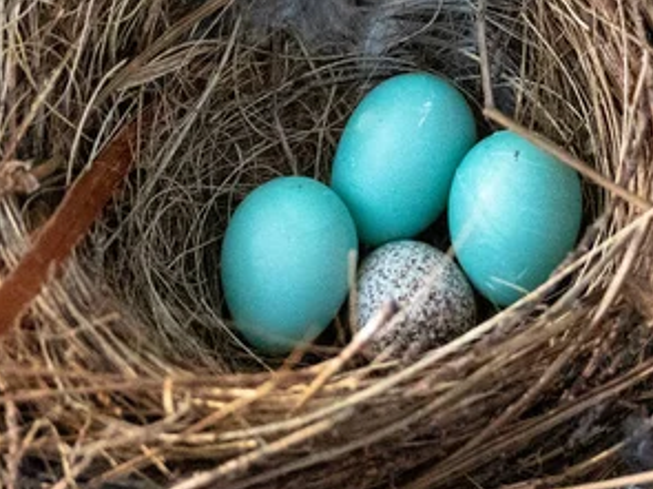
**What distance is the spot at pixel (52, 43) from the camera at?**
26.7cm

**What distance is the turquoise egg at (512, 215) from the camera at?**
26.5cm

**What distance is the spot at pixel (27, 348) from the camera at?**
24.3cm

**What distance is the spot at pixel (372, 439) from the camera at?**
23.8cm

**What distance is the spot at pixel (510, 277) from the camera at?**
26.9cm

